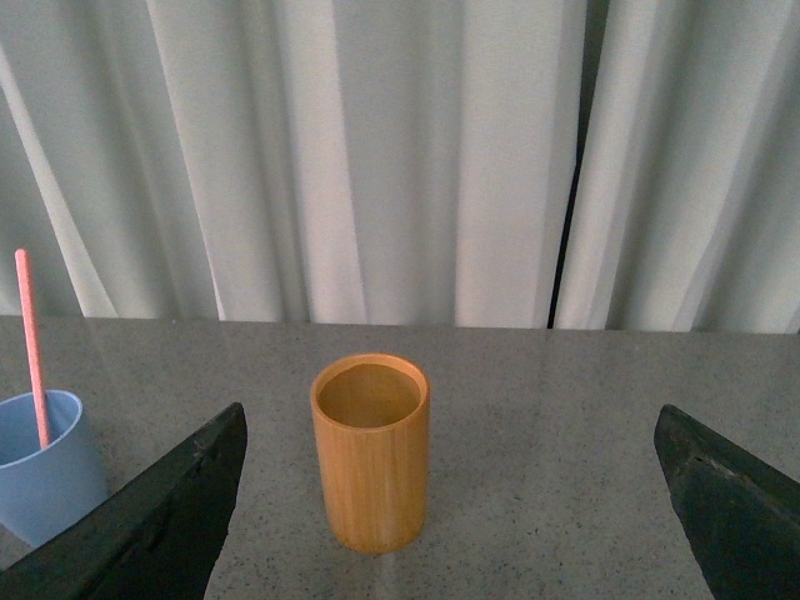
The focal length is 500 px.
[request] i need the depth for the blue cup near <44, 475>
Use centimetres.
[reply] 33.1
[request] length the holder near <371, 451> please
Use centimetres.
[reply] 14.9
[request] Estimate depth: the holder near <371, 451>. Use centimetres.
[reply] 30.8
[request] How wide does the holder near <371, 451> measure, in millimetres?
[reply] 74
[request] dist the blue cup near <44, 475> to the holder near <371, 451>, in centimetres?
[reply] 22.4
